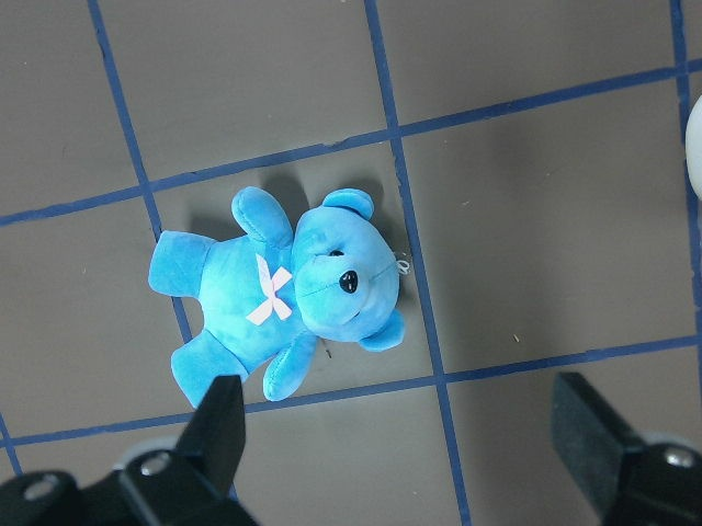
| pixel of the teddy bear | (284, 295) |
